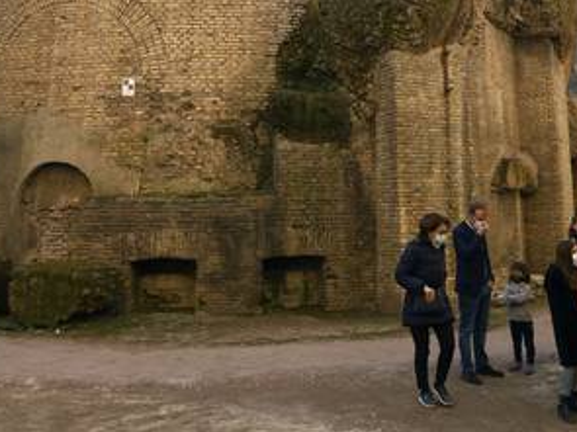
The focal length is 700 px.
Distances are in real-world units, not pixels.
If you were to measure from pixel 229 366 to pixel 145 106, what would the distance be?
701 centimetres

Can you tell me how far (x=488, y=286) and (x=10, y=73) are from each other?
36.7ft

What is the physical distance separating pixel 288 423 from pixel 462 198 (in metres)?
6.81

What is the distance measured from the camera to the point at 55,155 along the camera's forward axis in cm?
1382

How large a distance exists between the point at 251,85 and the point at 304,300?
425 cm

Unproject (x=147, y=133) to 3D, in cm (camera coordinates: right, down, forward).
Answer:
(-257, -155, 1356)

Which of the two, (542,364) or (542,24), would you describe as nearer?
(542,364)

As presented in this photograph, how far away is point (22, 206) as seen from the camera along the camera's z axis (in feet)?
46.1

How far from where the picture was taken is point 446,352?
589cm

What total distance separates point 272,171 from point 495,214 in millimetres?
4174

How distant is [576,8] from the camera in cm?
1403

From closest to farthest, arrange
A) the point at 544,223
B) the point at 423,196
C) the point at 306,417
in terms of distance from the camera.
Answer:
1. the point at 306,417
2. the point at 423,196
3. the point at 544,223

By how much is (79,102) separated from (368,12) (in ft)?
18.9

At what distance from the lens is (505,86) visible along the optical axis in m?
13.5

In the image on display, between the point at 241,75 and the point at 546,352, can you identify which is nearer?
the point at 546,352

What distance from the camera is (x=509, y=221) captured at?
1299 centimetres

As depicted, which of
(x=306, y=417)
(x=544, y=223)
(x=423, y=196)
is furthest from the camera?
(x=544, y=223)

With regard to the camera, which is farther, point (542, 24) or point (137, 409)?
point (542, 24)

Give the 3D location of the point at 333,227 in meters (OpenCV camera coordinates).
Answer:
(0.77, 0.19, 11.87)

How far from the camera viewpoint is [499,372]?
6.77m

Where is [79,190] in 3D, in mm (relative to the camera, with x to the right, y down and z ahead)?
(-3849, -515, 13940)

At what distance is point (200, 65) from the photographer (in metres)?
13.5

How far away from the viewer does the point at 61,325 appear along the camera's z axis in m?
11.4
